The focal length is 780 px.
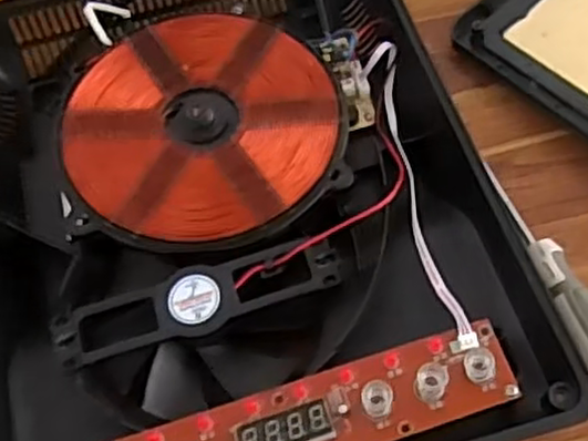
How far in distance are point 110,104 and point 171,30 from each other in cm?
6.2

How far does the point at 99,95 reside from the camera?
0.445m

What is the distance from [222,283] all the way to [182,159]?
75 millimetres

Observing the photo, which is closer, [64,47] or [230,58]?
[230,58]

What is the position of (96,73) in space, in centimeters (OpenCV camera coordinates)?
(-11.2, -8.5, 45.1)

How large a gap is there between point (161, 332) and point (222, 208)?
2.73 inches

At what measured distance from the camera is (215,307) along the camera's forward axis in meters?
0.388

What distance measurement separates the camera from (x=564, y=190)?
45.1 centimetres

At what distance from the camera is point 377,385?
1.133 feet

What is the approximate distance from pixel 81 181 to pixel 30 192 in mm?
63

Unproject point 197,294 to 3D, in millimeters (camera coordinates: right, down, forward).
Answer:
(-47, 36, 392)

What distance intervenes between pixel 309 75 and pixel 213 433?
0.676ft

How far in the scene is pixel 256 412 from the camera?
1.173 ft

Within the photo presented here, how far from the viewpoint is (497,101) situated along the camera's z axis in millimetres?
478

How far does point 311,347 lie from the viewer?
0.394 meters

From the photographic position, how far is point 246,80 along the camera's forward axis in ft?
1.479

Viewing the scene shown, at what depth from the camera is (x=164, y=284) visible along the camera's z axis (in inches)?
15.65

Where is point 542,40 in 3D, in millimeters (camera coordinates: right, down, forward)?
(162, -118, 491)

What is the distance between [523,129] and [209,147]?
0.191 metres
